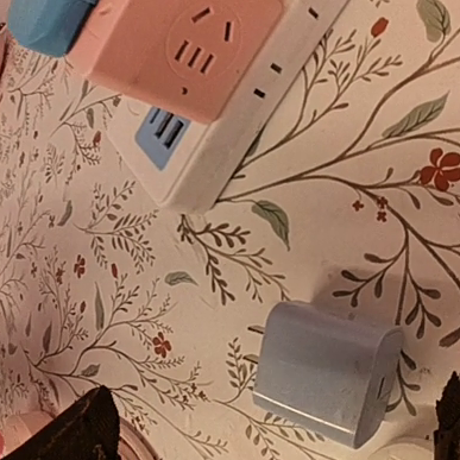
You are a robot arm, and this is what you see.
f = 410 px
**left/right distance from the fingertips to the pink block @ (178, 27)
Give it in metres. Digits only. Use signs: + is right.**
-0.033

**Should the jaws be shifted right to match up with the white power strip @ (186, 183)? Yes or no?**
no

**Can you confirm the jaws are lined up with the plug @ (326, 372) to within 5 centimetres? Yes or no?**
yes

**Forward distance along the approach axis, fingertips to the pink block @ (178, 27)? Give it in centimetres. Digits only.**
7.6

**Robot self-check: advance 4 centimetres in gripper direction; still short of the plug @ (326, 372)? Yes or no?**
no

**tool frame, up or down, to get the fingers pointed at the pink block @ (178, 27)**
up

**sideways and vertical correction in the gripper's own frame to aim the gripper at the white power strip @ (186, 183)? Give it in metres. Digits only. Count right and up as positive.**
-0.039, 0.023

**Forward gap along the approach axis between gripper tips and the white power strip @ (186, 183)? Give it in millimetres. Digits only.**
96

